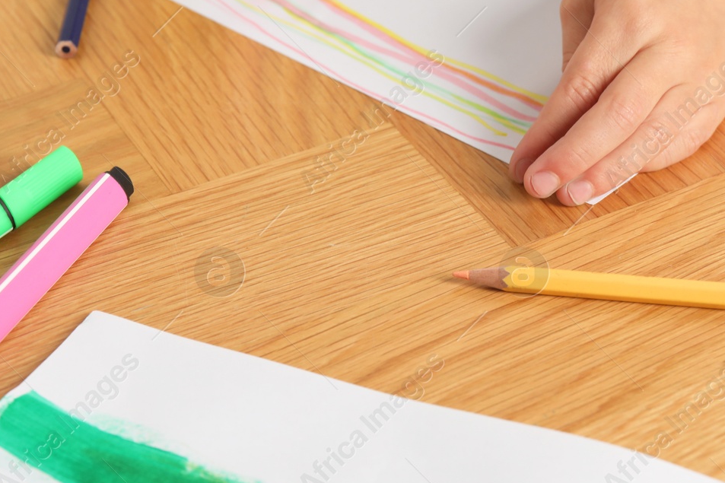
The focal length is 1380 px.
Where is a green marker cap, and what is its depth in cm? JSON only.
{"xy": [40, 185], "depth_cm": 41.3}
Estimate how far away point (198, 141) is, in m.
0.45
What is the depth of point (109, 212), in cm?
41.5
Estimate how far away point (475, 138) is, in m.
0.45
